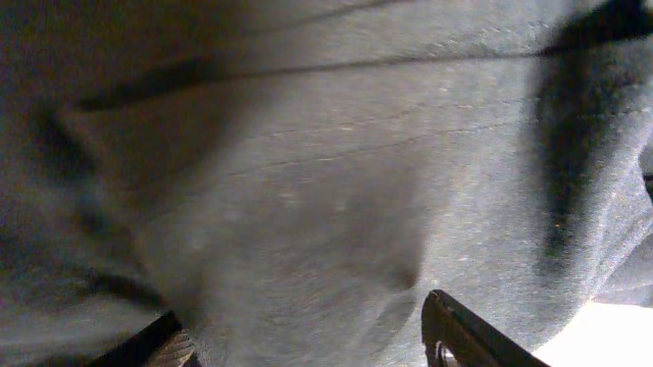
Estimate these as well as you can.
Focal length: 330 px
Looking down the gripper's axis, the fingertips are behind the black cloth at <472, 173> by 28 mm.
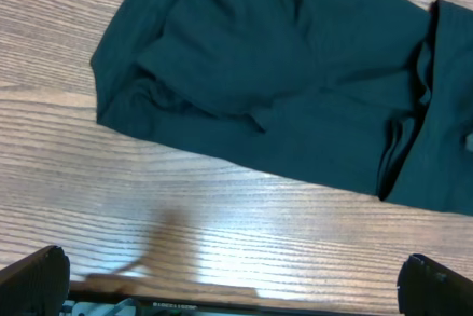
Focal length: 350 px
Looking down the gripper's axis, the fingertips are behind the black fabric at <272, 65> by 300 mm.
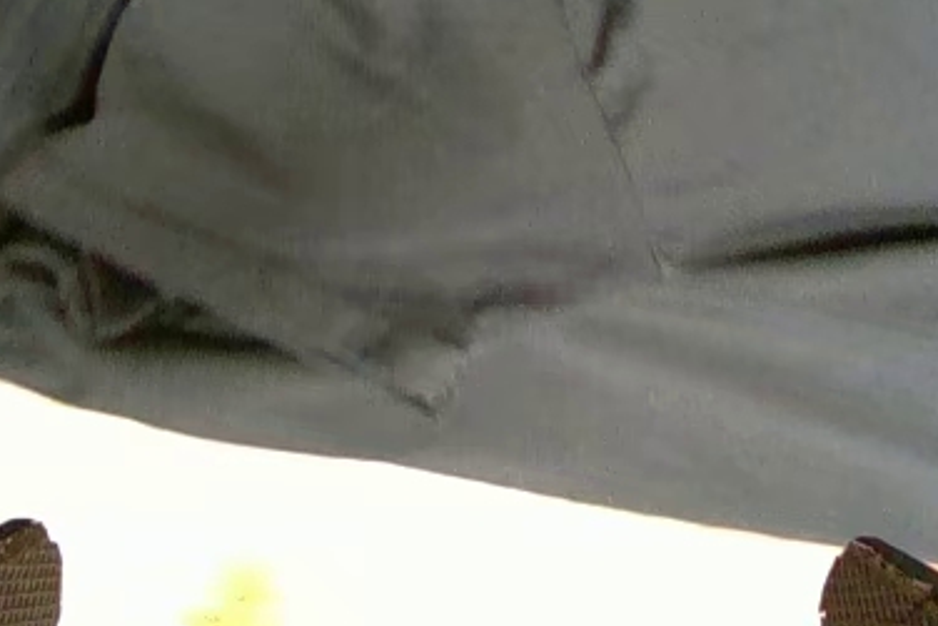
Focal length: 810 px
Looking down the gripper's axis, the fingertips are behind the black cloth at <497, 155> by 178 mm.
